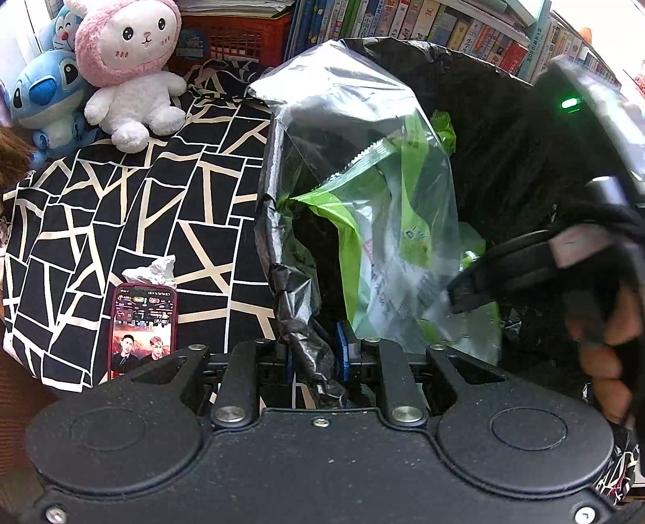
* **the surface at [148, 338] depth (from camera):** 26.6 cm.
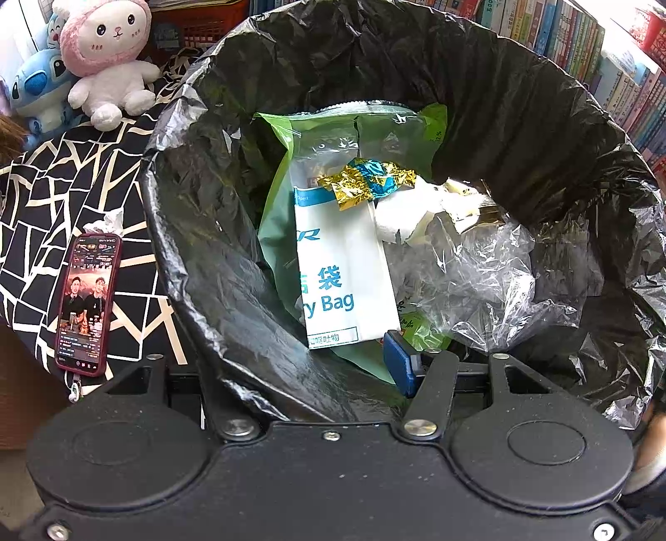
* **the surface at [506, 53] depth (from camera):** 16.7 cm.
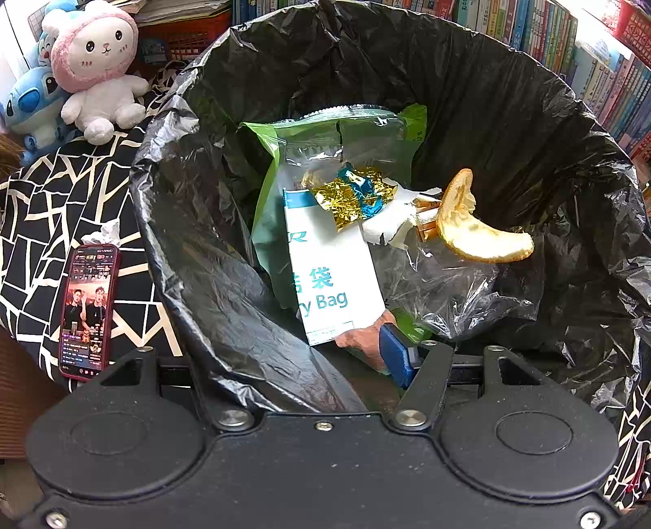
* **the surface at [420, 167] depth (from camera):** 26.6 cm.
